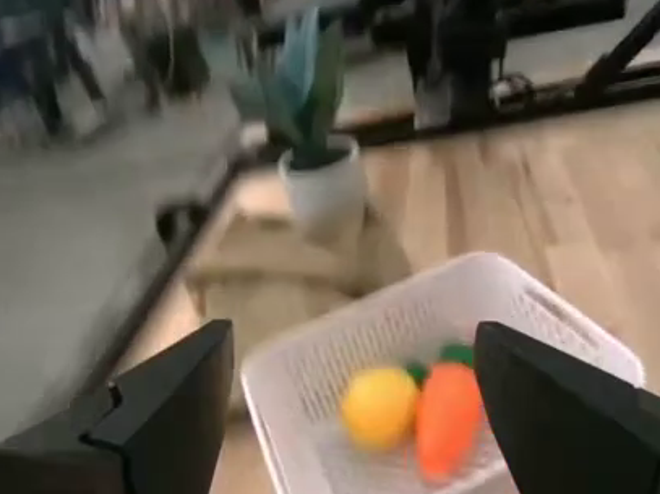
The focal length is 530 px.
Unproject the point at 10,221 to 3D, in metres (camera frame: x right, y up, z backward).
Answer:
(-1.780, 0.144, -2.831)

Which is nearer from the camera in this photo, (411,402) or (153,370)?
(153,370)

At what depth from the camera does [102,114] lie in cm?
393.4

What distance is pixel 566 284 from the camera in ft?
1.38

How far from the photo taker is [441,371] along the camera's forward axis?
0.33 meters

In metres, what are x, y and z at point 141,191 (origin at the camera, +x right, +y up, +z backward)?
(-0.967, 0.282, -2.652)

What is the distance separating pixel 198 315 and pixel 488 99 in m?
0.47

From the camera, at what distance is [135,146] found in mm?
3225

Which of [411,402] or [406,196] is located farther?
[406,196]

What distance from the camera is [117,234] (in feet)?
7.69

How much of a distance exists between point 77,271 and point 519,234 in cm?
210.9

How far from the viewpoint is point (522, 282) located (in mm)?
341

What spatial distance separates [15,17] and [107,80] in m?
0.71

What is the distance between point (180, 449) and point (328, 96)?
0.49 meters

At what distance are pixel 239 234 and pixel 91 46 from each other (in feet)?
12.88

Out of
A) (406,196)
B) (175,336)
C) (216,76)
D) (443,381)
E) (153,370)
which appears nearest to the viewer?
(153,370)

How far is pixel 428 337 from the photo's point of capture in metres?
0.38

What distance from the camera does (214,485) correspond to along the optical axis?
1.119 ft

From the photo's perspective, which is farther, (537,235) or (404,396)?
(537,235)

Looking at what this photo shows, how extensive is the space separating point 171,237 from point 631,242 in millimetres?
490

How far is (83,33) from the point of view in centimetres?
374.8

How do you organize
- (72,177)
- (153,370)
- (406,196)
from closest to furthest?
(153,370) → (406,196) → (72,177)

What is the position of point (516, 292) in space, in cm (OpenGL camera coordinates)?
(12.3, -3.0, -35.2)
